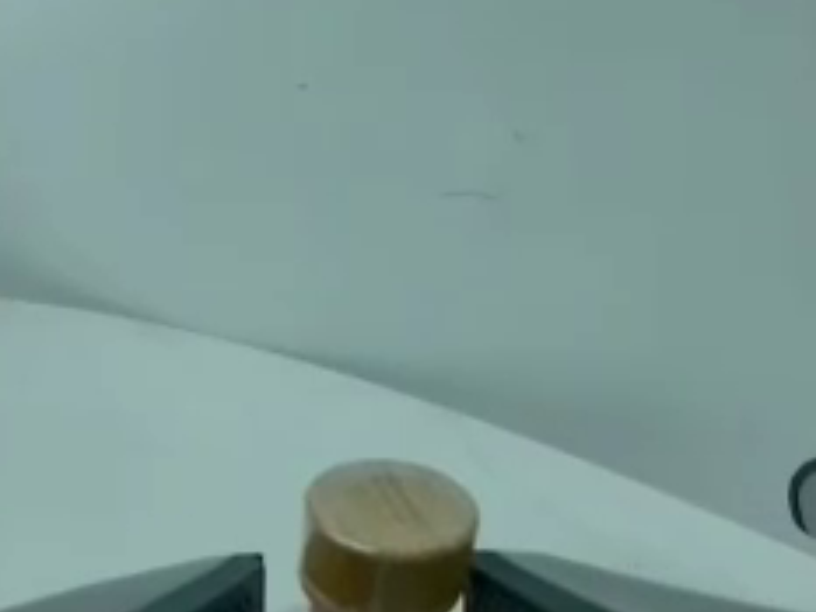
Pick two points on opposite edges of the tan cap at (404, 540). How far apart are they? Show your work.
Actual span ≈ 2.7 cm
Endpoints: (307, 535), (471, 545)
Apparent span = √((471 - 307)² + (545 - 535)²) = 164 px
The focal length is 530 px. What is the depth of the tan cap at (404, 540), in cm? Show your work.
Distance = focal length · actual span / apparent span = 530 · 2.7 / 164 = 8.7 cm
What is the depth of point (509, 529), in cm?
24.6
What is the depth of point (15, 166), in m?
0.624
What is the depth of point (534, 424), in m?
0.382
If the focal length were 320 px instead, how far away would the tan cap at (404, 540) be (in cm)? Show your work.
Distance = focal length · actual span / apparent span = 320 · 2.7 / 164 = 5.3 cm
